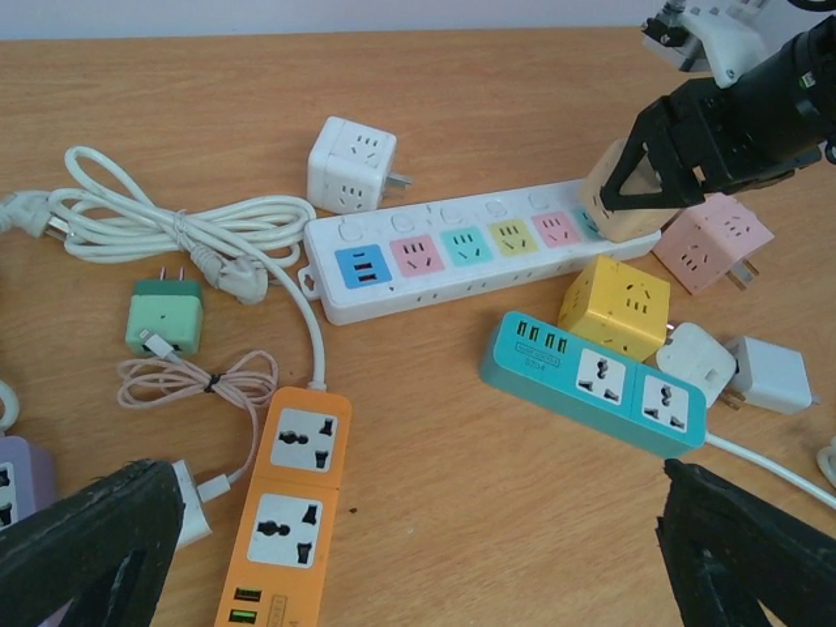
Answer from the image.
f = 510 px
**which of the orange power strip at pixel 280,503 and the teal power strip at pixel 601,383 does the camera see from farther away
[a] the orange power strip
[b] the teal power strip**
[b] the teal power strip

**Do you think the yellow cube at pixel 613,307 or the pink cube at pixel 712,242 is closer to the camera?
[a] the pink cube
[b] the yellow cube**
[b] the yellow cube

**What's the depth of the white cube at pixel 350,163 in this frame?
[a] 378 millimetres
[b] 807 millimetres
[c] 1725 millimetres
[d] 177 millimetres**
[a] 378 millimetres

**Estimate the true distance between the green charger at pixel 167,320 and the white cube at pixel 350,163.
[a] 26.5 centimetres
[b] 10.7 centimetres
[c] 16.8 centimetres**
[c] 16.8 centimetres

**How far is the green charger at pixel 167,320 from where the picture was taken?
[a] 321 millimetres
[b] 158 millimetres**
[a] 321 millimetres

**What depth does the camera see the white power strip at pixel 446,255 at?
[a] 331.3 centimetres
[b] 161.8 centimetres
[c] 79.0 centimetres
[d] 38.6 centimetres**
[d] 38.6 centimetres

